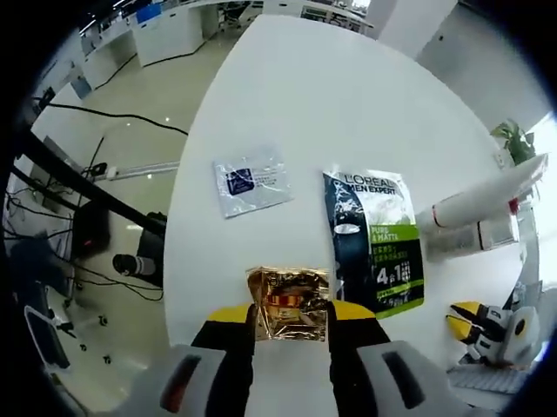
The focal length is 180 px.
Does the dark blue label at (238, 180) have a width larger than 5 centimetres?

no

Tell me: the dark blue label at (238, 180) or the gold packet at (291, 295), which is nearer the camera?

the gold packet

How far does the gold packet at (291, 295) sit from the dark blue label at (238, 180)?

4.2 inches

